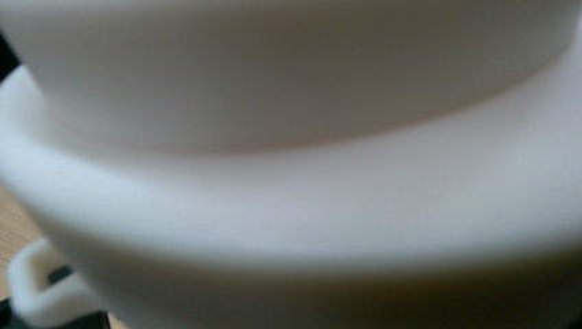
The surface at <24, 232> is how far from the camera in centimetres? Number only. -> 24.4
